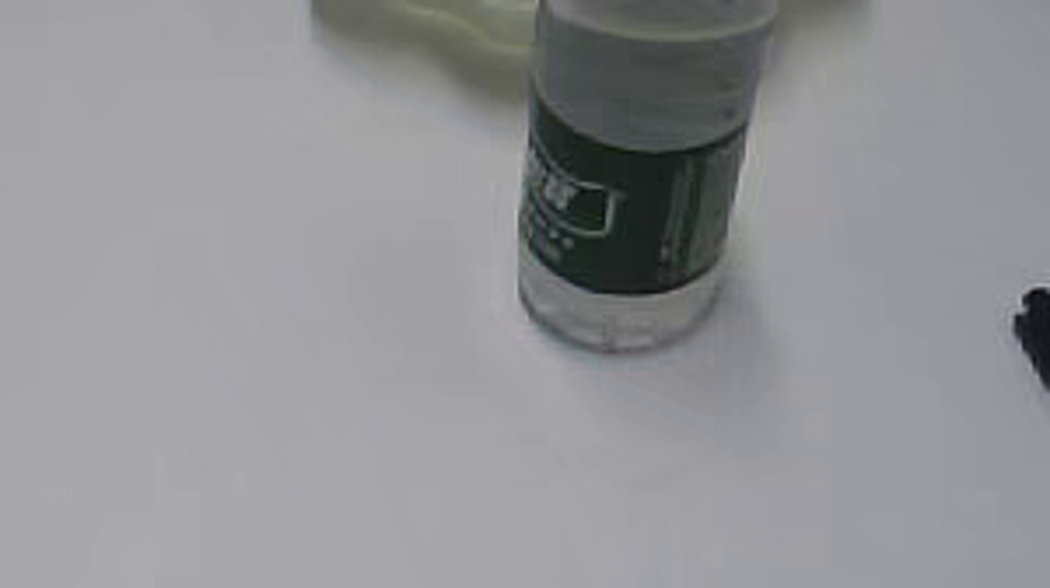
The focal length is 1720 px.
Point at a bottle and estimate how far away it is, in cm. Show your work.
Pixel: (652, 15)
Edges: (540, 4), (766, 50)
Span in the image = √((766 − 540)² + (50 − 4)²) = 231 px
True span ≈ 5.4 cm
Distance = focal length × true span ÷ span in the image = 1720 × 5.4 ÷ 231 = 40.2 cm
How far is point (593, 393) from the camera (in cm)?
47.2
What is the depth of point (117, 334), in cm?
48.8
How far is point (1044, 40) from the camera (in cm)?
58.3
